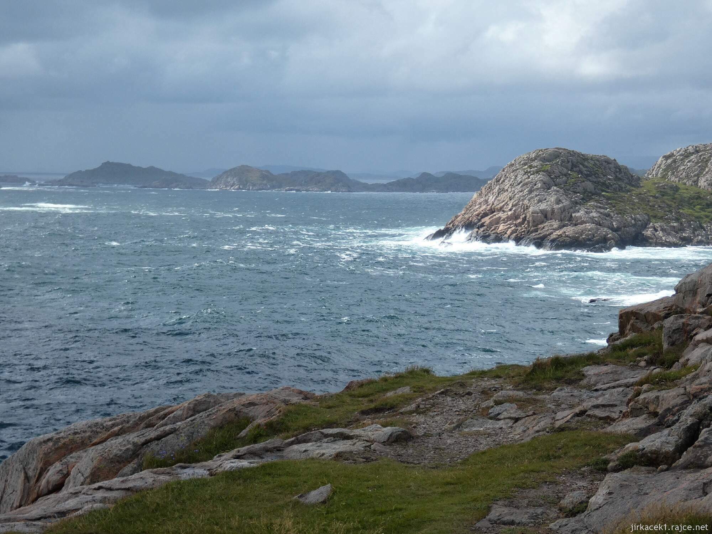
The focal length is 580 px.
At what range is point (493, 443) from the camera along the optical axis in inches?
715

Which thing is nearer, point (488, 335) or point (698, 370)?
point (698, 370)

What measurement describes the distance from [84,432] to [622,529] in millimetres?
20671

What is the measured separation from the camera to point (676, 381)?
18.2 metres

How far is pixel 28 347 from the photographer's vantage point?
144ft

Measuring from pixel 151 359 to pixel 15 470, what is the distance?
66.3 ft

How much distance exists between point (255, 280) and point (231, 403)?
4687cm

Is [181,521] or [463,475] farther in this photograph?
[463,475]

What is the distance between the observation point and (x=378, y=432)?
63.4 feet

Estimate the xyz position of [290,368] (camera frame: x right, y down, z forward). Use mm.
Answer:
(-4658, 7207, 41000)

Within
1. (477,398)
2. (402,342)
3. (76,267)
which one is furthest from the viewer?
(76,267)

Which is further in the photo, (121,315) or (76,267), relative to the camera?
(76,267)

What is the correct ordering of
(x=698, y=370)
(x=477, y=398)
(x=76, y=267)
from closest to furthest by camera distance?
(x=698, y=370), (x=477, y=398), (x=76, y=267)

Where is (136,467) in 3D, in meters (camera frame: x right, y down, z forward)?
(-7.56, 6.92, 19.94)

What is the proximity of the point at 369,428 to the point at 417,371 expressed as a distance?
33.3 feet

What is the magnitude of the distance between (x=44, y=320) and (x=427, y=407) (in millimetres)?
40827

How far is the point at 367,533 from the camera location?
11.7 m

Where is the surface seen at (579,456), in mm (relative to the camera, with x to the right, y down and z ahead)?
(5838, 4945, 15109)

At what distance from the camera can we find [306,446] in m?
18.5

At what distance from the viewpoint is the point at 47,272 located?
70.2 metres

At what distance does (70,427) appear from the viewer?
23.7 metres

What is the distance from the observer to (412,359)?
4244 cm

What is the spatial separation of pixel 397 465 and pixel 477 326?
3596cm
